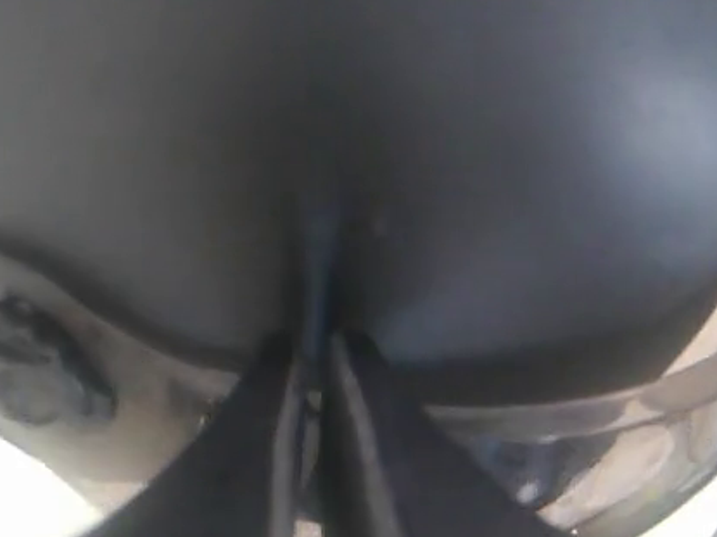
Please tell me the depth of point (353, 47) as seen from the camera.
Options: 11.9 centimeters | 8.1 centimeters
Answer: 11.9 centimeters
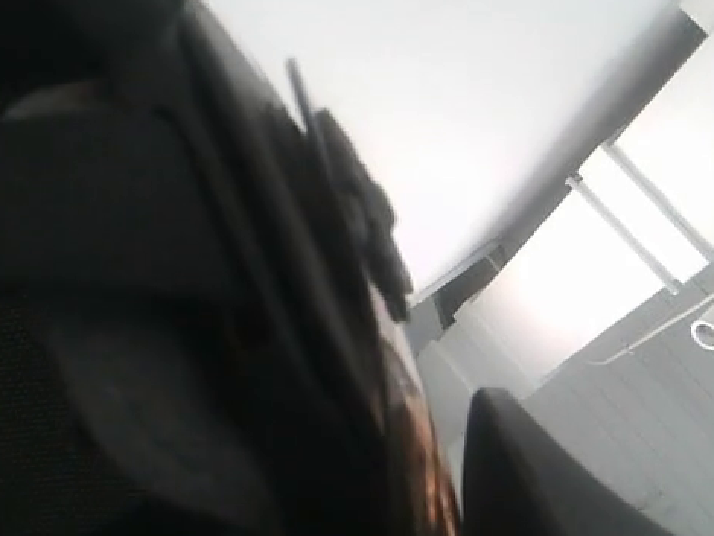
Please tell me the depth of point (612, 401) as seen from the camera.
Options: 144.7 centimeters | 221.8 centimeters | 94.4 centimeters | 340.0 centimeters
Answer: 340.0 centimeters
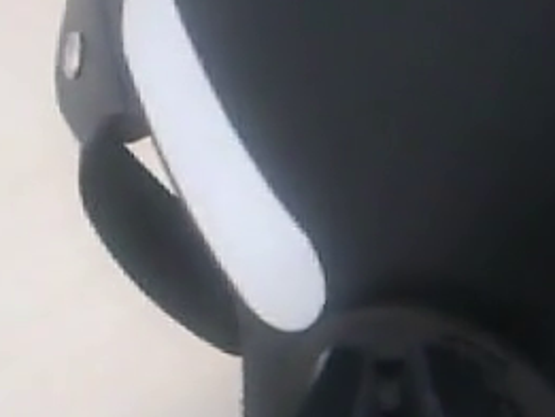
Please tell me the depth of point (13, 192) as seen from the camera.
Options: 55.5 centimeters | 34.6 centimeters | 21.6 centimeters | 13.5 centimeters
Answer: 55.5 centimeters
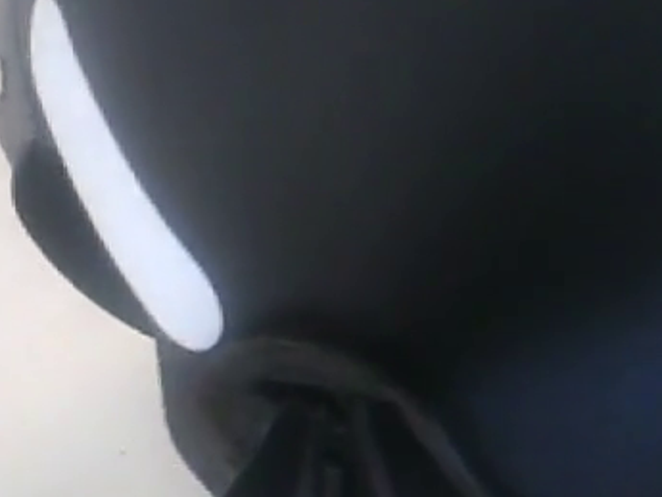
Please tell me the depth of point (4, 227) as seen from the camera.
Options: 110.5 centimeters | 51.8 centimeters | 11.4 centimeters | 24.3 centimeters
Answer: 51.8 centimeters
